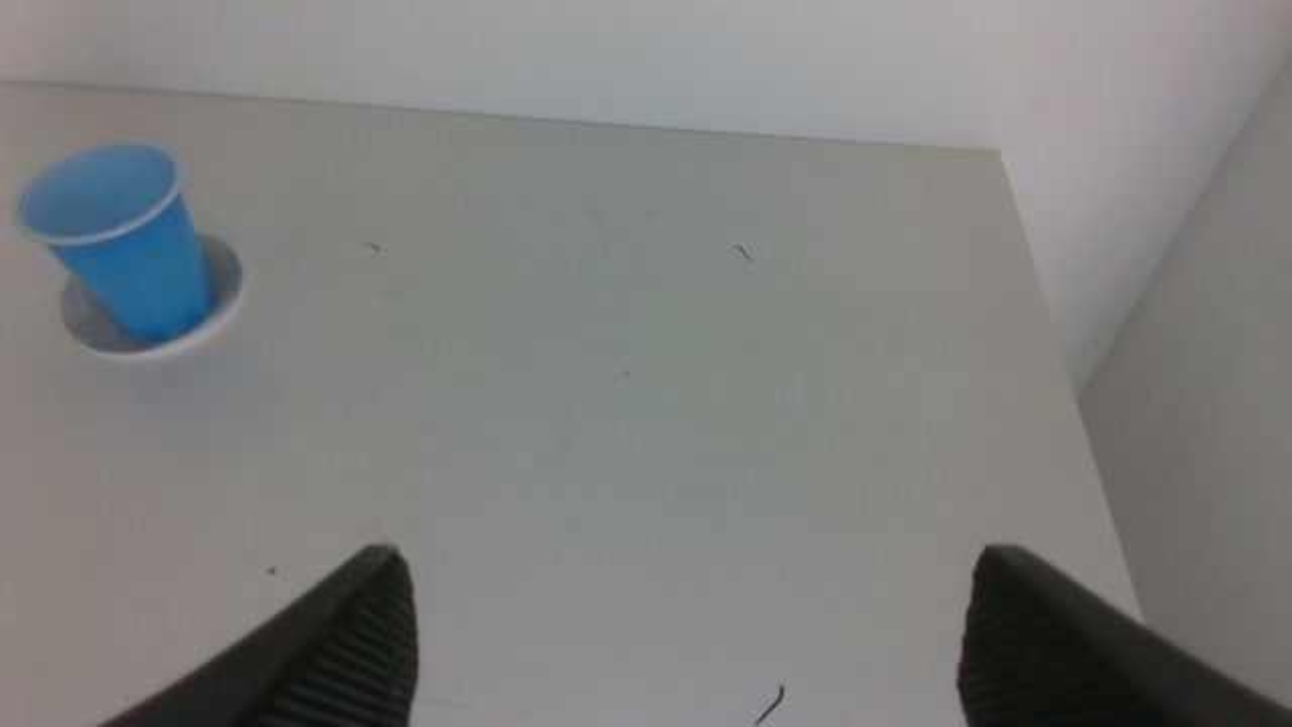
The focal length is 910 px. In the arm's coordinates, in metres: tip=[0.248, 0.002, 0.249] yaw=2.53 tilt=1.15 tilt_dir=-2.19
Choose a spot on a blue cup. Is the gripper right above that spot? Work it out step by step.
Blue cup: pixel (101, 204)
Spot straight below the gripper: below the picture
Gap right in the picture ~ -0.255 m
Gap up in the picture ~ 0.288 m
Picture right, in the arm's axes = (cos(yaw), sin(yaw)) = (cos(2.53), sin(2.53)) = (-0.819, 0.574)
Picture up, in the arm's axes = (-sin(yaw), cos(yaw)) = (-0.574, -0.819)
Move = gap right * picture right + gap up * picture up = -0.255 * (-0.819, 0.574) + 0.288 * (-0.574, -0.819) = (0.044, -0.382) m
Target = tip + move = (0.248, 0.002) + (0.044, -0.382) = (0.292, -0.380) m
Distance to move = sqrt(0.044**2 + (-0.382)**2) = 0.385 m
Lined up (within 0.02 m)? 0.385 >= 0.02, so no
